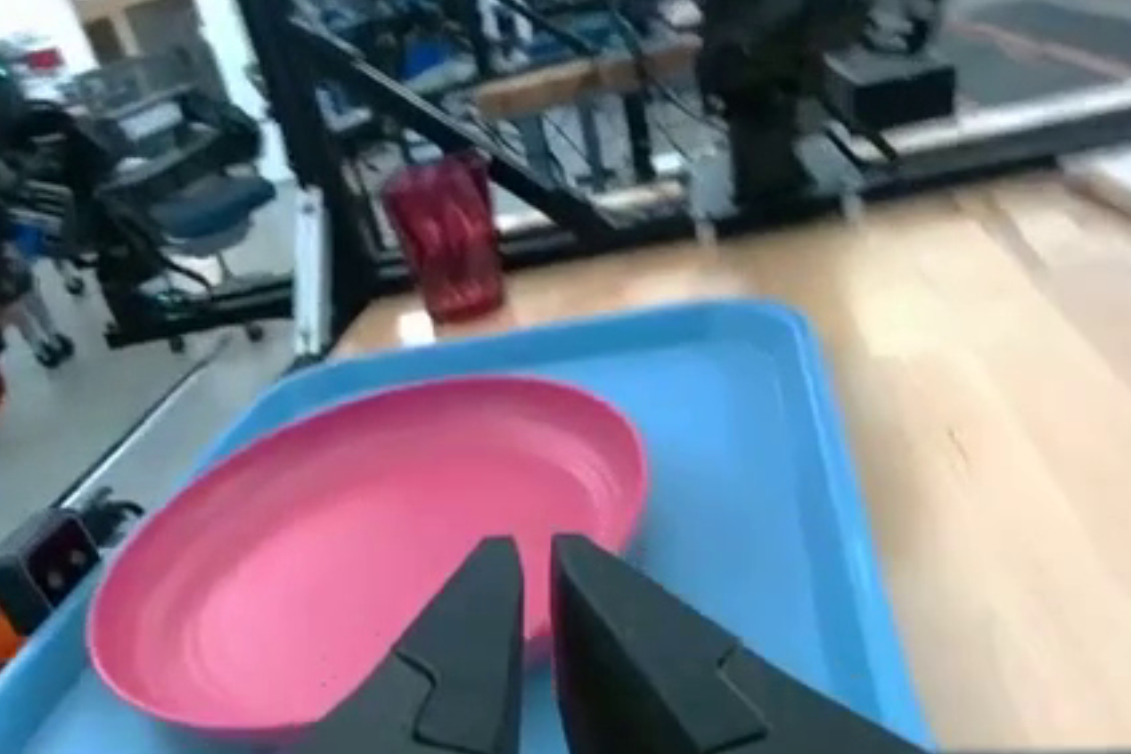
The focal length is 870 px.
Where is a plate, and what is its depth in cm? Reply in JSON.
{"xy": [383, 552], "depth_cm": 41.2}
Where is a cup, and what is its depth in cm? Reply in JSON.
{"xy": [447, 233], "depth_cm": 68.6}
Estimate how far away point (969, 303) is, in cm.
49.2
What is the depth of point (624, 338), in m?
0.545
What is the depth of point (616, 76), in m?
1.843
